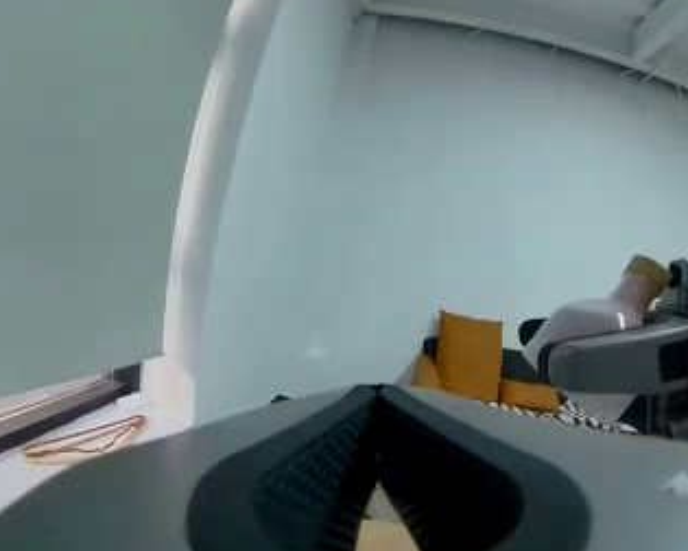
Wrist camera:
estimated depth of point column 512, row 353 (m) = 1.86
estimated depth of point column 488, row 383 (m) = 1.75
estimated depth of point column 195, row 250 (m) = 1.06
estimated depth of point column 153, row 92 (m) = 0.80
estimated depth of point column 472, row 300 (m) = 1.94
